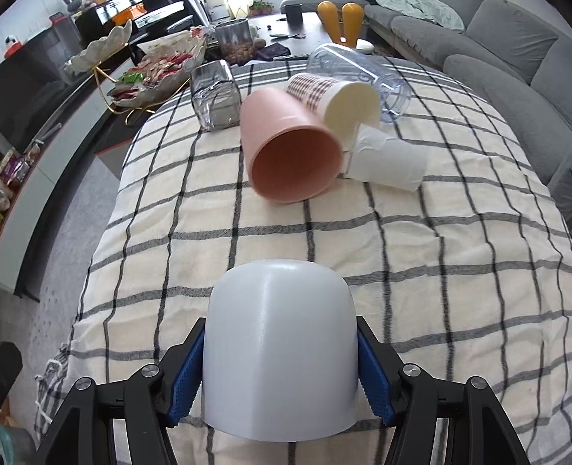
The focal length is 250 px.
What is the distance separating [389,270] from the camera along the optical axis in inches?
6.58

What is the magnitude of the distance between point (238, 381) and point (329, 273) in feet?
0.164

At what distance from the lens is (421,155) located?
173mm

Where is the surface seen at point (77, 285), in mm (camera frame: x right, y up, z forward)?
(-912, -202, 780)

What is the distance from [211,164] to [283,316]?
0.687 feet

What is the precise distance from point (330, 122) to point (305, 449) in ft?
0.804

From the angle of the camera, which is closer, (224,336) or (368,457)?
(224,336)

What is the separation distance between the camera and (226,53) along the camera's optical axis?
57.3 cm

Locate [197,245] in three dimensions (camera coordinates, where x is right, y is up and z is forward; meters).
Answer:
(-0.073, -0.010, 0.197)

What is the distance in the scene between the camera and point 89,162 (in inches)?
48.82

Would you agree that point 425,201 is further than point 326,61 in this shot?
No

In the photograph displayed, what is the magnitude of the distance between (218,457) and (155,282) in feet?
0.484

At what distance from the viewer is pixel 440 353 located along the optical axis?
0.131 metres

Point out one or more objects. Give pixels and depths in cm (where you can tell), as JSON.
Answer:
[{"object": "checked cloth", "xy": [437, 263], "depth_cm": 16.4}, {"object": "white paper cup", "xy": [389, 162], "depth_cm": 17.6}, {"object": "clear glass", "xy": [216, 98]}, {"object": "clear plastic cup", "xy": [361, 74]}, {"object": "pink cup", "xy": [289, 146], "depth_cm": 20.1}, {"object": "patterned paper cup", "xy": [337, 98], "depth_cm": 18.2}]

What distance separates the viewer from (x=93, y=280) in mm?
197

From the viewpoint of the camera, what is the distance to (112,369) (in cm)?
14.8

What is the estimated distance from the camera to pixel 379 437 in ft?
0.359

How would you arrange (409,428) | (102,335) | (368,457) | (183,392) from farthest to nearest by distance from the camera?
1. (102,335)
2. (368,457)
3. (183,392)
4. (409,428)
